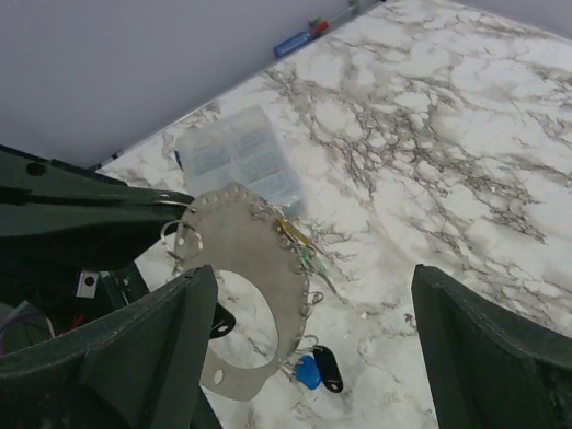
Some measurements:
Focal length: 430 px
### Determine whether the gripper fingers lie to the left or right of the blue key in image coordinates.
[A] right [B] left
[A]

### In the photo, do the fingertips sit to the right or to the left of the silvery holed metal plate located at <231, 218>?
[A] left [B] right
[B]

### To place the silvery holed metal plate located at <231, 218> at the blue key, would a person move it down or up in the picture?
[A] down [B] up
[A]

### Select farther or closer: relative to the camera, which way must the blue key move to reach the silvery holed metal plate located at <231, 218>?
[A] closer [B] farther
[A]

